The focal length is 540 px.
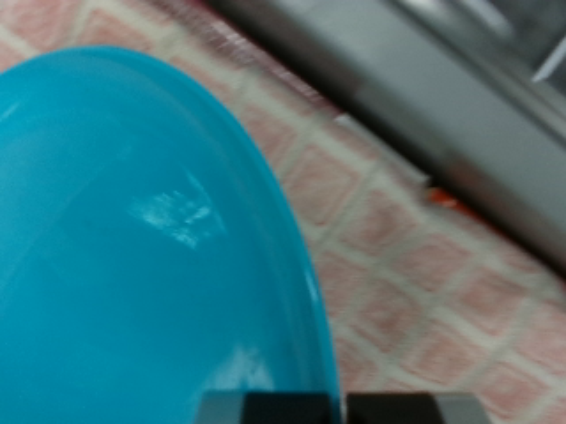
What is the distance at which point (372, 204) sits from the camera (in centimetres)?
15.5

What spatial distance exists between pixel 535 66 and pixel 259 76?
0.386 ft

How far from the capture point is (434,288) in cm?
16.6

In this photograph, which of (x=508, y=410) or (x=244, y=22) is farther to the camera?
(x=508, y=410)

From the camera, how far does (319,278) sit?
0.162 metres

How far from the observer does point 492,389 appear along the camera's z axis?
0.166 m

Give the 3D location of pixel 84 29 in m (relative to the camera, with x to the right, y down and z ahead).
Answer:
(-0.055, -0.048, 0.144)

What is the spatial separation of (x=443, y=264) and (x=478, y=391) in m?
0.041

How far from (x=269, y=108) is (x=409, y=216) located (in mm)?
51

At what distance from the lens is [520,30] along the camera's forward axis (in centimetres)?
20.6

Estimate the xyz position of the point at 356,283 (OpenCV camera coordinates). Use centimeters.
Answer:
(2.0, 2.2, 16.6)

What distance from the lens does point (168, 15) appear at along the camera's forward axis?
144 millimetres

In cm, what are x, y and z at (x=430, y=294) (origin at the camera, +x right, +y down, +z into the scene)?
(4.2, 2.5, 16.6)

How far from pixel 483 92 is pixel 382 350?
0.270 ft

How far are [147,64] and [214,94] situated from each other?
19mm

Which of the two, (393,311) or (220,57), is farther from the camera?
(393,311)

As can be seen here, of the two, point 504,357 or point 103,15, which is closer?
point 103,15

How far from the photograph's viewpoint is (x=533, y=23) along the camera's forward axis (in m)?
0.204

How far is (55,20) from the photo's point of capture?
143 mm

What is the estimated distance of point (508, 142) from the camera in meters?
0.140

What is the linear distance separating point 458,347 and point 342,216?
5.4 centimetres
